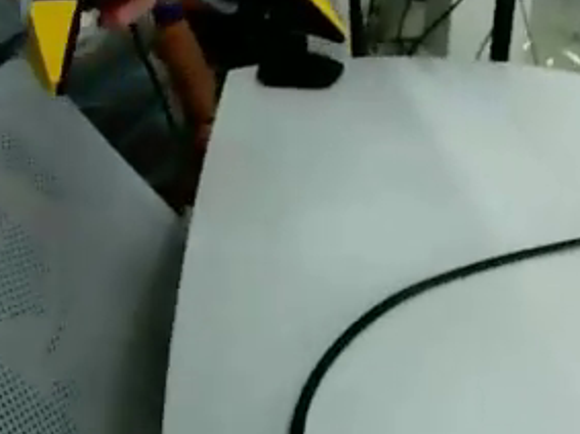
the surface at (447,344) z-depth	0.205 meters
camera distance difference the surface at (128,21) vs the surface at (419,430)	0.069 meters
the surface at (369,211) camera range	0.293 meters
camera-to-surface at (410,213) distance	0.288 meters
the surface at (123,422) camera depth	0.203 meters
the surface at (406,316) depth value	0.222 meters
